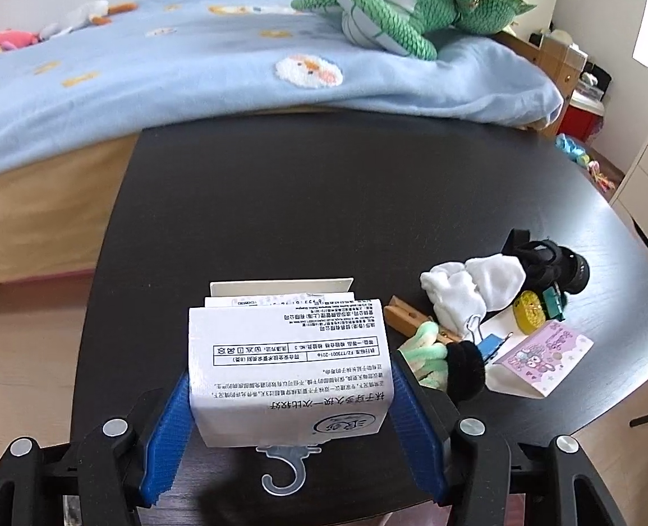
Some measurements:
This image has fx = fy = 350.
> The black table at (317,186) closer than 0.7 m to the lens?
Yes
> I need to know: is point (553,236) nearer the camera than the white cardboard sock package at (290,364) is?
No
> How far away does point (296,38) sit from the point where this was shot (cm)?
Approx. 56.6 cm
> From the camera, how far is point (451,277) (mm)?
Approx. 203 mm
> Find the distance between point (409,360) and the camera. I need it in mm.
Approx. 163 mm
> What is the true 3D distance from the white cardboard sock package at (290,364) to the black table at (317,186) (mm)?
Approx. 212 mm
